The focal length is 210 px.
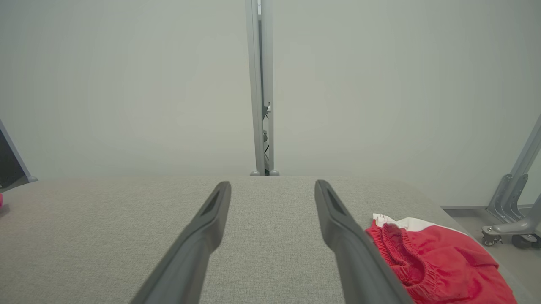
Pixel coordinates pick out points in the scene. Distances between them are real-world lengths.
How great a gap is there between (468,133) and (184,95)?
1.00 m

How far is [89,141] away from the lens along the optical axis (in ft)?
2.55

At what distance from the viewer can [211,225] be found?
3.07 inches

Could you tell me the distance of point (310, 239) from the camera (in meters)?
0.32

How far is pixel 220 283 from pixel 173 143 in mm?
651

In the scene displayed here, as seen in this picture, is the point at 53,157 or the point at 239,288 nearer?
the point at 239,288

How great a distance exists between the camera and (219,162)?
2.658 feet

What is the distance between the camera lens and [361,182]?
0.50 meters

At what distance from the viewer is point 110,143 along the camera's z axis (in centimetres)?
78.3

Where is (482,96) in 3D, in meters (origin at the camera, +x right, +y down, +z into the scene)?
(0.704, -0.243, 0.659)

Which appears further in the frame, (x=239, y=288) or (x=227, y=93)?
(x=227, y=93)

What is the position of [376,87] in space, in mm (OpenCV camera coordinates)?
(345, -265, 671)

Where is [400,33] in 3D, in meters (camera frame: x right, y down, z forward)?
(0.386, -0.401, 0.600)

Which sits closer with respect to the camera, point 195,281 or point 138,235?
point 195,281

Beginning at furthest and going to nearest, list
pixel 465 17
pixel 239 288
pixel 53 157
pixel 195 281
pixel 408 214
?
pixel 53 157, pixel 465 17, pixel 408 214, pixel 239 288, pixel 195 281

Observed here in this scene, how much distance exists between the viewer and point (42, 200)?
43.3cm

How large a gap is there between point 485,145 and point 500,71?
0.849 ft

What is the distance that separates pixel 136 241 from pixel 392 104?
789mm

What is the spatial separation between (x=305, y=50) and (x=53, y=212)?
0.73 metres

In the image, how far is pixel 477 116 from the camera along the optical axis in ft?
2.26

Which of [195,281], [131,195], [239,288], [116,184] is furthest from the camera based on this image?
[116,184]

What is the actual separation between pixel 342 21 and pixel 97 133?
0.92m

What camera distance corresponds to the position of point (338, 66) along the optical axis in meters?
0.65
